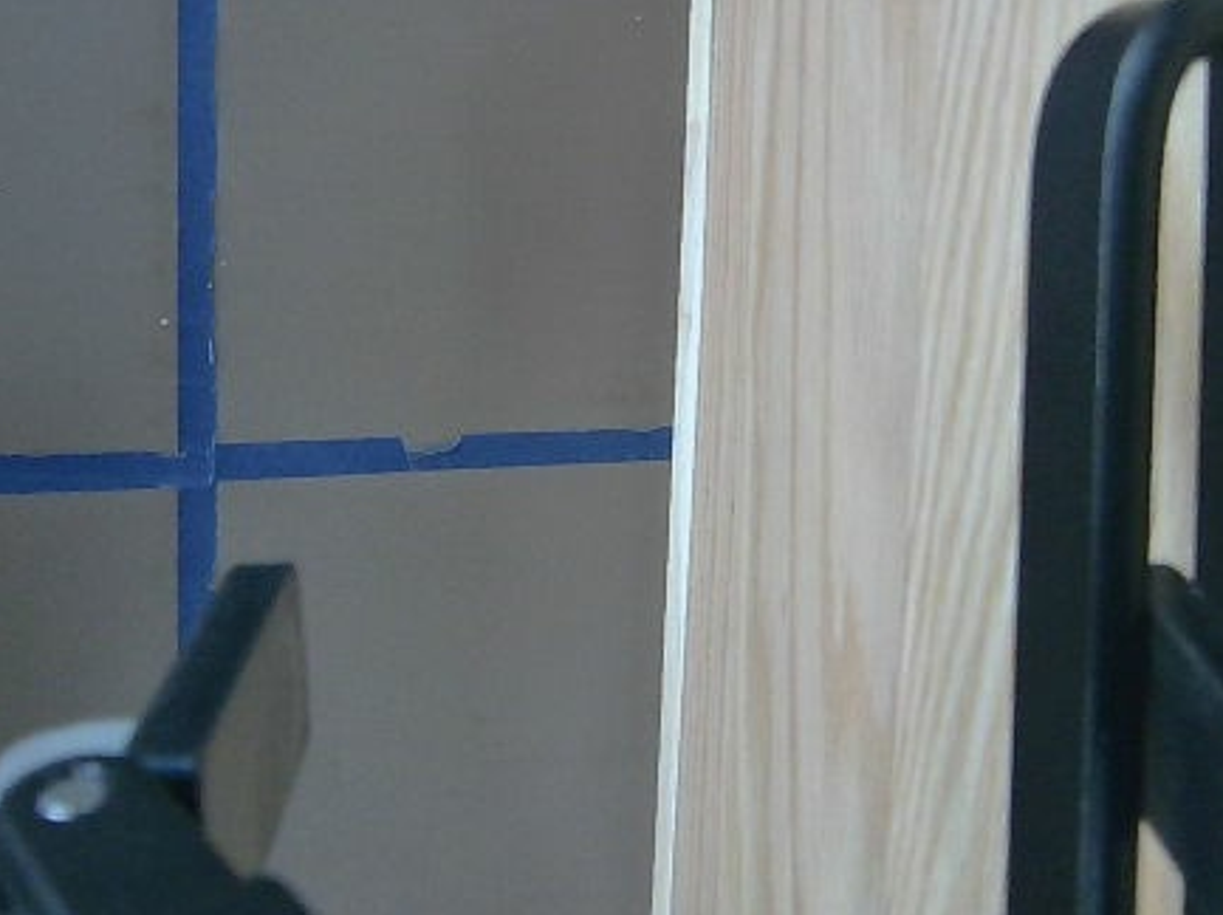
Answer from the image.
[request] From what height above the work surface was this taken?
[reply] 35.7 centimetres.
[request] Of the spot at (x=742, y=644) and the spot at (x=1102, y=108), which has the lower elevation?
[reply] The spot at (x=742, y=644).
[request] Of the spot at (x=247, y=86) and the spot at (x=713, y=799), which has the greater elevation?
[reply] The spot at (x=713, y=799).
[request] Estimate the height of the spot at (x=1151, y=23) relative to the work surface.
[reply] 24.1 centimetres.
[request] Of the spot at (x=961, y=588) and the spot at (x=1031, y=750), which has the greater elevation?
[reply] The spot at (x=1031, y=750).
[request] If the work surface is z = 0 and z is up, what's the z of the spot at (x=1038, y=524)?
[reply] 23.9 centimetres.
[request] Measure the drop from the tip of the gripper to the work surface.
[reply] 21.1 centimetres.
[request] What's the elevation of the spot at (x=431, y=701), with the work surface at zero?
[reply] 0.0 centimetres.
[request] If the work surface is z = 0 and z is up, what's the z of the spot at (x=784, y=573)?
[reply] 7.7 centimetres.
